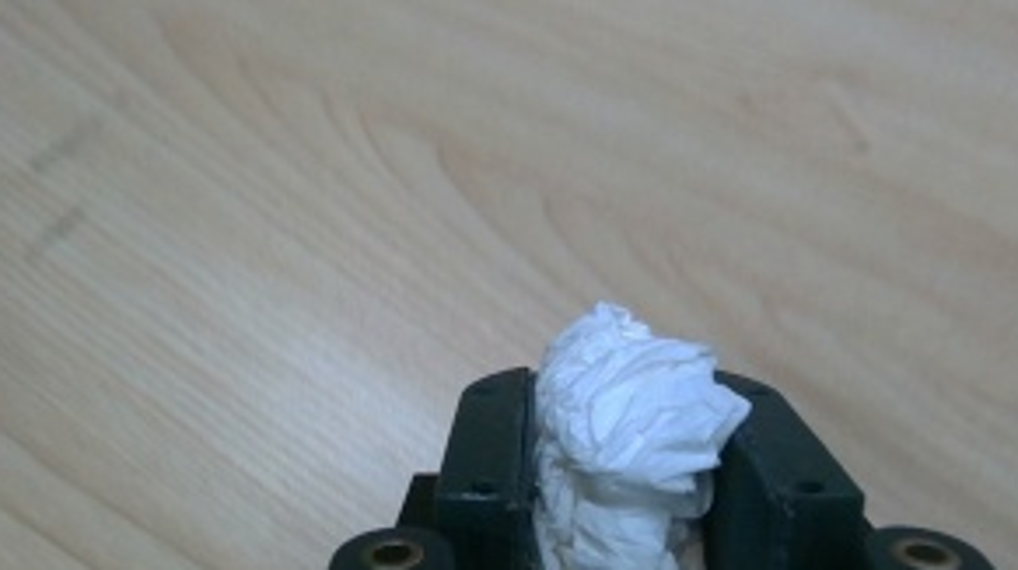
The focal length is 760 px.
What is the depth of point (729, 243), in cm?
16.4
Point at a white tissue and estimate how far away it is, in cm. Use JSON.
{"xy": [638, 414], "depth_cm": 8.5}
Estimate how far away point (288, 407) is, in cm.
15.2
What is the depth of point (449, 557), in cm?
7.0
